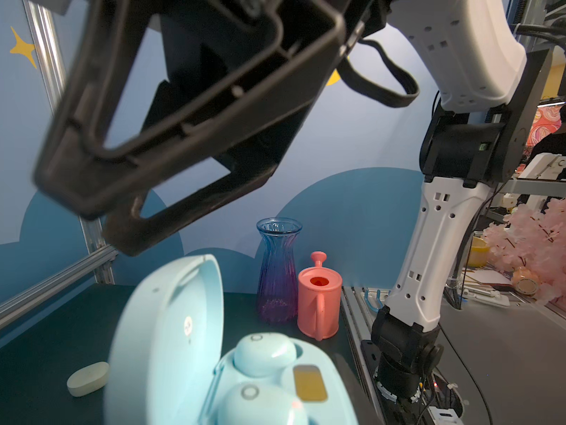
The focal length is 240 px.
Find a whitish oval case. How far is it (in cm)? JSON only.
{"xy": [87, 378], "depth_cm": 40.2}
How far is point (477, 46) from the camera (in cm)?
19.3
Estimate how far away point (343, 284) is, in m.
0.712
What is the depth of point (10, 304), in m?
0.474
